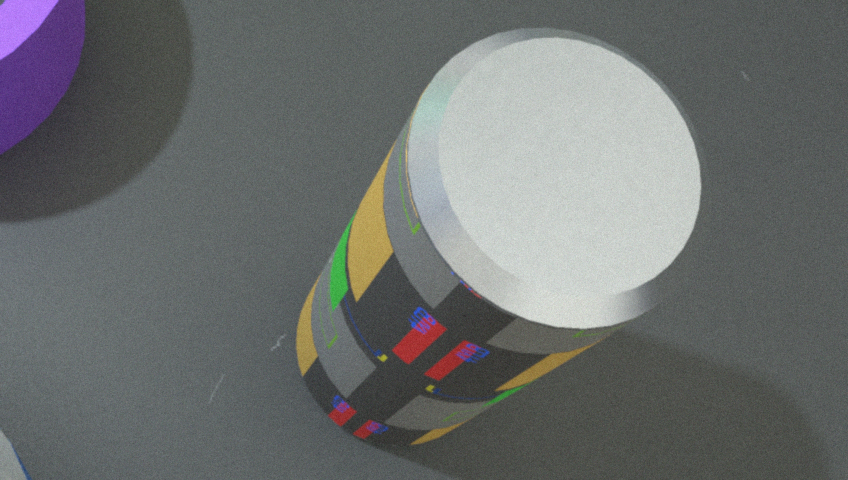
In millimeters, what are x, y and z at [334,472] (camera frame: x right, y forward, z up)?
(-23, 296, -59)

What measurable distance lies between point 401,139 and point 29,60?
121 mm

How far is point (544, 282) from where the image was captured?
0.179m

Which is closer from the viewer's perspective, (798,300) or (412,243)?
(412,243)

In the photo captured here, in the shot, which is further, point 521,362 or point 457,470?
point 457,470

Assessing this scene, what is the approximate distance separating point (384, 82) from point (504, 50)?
14.7 centimetres

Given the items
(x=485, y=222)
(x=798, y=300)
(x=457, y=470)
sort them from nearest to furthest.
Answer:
(x=485, y=222) → (x=457, y=470) → (x=798, y=300)

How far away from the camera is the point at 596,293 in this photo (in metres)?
0.180

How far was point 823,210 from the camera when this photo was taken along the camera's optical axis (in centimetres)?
35.7

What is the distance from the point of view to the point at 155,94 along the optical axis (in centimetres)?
31.6

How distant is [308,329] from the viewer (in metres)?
0.279

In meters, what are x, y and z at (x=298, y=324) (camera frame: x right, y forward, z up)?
(-0.032, 0.299, -0.022)

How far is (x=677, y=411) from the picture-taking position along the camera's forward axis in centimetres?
32.4

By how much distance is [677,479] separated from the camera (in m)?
0.318

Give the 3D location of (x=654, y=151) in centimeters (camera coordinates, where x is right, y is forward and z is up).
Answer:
(3.8, 19.1, 1.5)

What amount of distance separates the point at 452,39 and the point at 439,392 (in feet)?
0.468

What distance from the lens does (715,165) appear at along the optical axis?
35.3 cm

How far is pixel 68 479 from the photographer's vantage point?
0.917 ft

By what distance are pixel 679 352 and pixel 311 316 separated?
115mm

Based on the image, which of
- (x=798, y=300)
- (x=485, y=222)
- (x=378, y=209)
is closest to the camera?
(x=485, y=222)

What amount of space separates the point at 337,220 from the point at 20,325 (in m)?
0.086

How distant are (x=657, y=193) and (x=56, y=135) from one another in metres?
0.180

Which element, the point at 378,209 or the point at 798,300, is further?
the point at 798,300
